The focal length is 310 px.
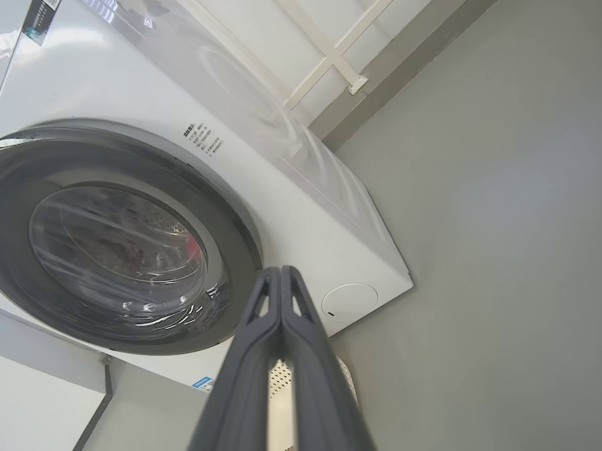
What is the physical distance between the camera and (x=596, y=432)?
33.7 cm

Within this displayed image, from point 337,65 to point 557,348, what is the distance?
96.7 centimetres

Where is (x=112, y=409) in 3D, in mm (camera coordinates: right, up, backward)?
(-840, -827, -1311)

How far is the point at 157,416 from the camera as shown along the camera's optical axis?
3.329ft

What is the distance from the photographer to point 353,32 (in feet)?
3.333

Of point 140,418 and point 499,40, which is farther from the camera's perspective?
point 140,418

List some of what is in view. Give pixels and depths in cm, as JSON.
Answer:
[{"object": "big white washing machine", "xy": [309, 207], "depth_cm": 45.5}]

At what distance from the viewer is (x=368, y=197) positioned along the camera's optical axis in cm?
75.4

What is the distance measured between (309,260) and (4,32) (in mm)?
484

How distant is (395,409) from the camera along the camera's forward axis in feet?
1.639

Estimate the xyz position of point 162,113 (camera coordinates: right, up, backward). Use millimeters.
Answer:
(-165, 135, -358)

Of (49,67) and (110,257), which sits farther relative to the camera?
(110,257)

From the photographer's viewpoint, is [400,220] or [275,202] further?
[400,220]

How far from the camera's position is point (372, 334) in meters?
0.609

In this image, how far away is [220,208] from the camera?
39.5 cm

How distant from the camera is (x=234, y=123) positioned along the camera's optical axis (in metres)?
0.400

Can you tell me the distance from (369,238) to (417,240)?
0.564 feet

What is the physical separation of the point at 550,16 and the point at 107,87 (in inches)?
37.43
